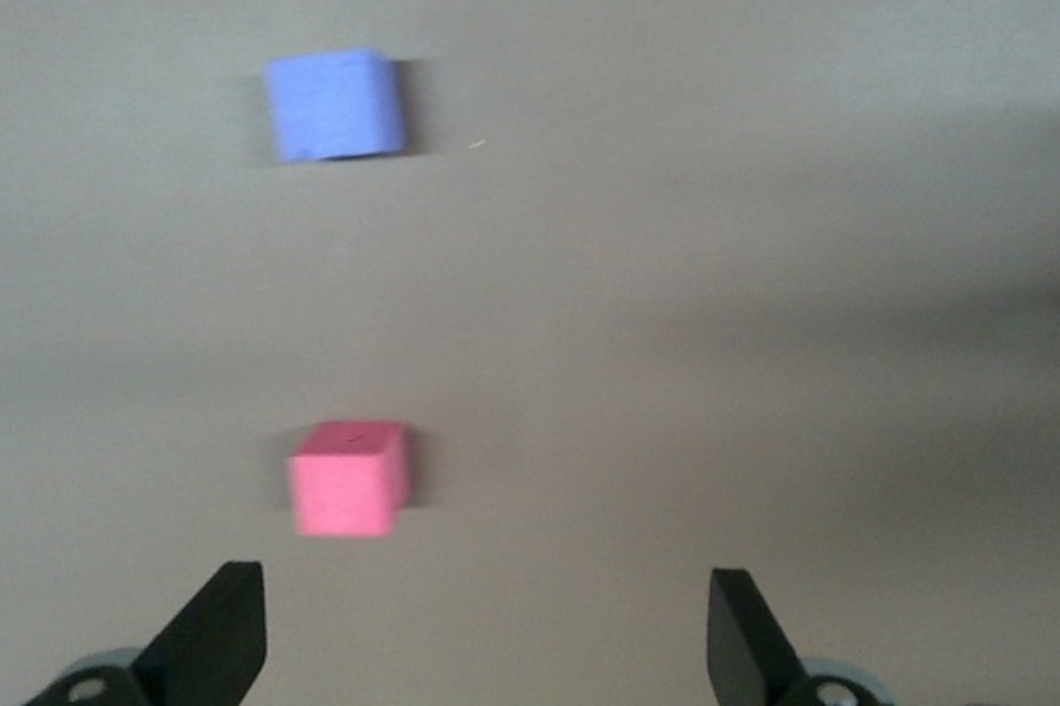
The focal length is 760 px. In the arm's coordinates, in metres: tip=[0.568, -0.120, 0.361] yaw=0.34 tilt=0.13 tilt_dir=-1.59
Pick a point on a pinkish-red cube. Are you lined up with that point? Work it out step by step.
Pinkish-red cube: pixel (349, 467)
Spot straight below the gripper: (544, 302)
Gap right in the image ~ -0.131 m
Gap up in the image ~ -0.101 m
Image right, in the arm's axes = (cos(yaw), sin(yaw)) = (cos(0.34), sin(0.34)) = (0.943, 0.333)
Image up, in the arm's axes = (-sin(yaw), cos(yaw)) = (-0.333, 0.943)
Move = gap right * image right + gap up * image up = -0.131 * (0.943, 0.333) + (-0.101) * (-0.333, 0.943) = (-0.090, -0.139) m
Target = tip + move = (0.568, -0.120) + (-0.090, -0.139) = (0.478, -0.259) m
Length of the move = sqrt((-0.090)**2 + (-0.139)**2) = 0.166 m
Lined up (within 0.02 m)? 0.166 >= 0.02, so no
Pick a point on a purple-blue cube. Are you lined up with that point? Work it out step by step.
Purple-blue cube: pixel (337, 98)
Spot straight below the gripper: (544, 302)
Gap right in the image ~ -0.118 m
Gap up in the image ~ 0.135 m
Image right, in the arm's axes = (cos(yaw), sin(yaw)) = (cos(0.34), sin(0.34)) = (0.943, 0.333)
Image up, in the arm's axes = (-sin(yaw), cos(yaw)) = (-0.333, 0.943)
Move = gap right * image right + gap up * image up = -0.118 * (0.943, 0.333) + 0.135 * (-0.333, 0.943) = (-0.156, 0.088) m
Target = tip + move = (0.568, -0.120) + (-0.156, 0.088) = (0.412, -0.032) m
Length of the move = sqrt((-0.156)**2 + 0.088**2) = 0.179 m
Lined up (within 0.02 m)? 0.179 >= 0.02, so no
